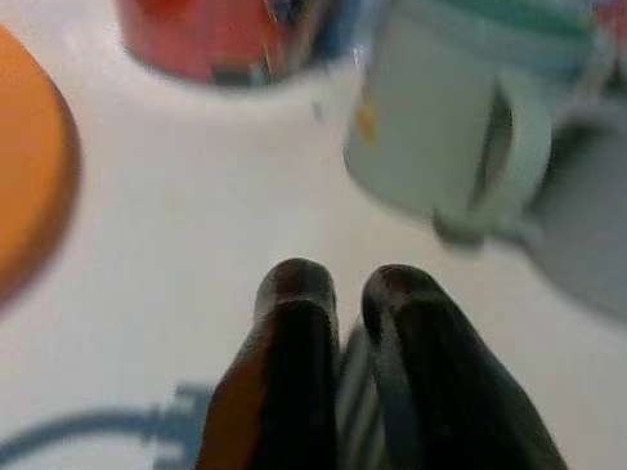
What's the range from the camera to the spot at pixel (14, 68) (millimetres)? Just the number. 216
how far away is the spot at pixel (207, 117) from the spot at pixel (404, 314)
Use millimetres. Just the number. 189
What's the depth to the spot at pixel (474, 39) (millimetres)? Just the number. 161
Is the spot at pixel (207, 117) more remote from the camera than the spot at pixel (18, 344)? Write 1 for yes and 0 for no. 1
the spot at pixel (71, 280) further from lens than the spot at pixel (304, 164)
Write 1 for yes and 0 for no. 0
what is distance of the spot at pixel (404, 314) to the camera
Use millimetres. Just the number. 81
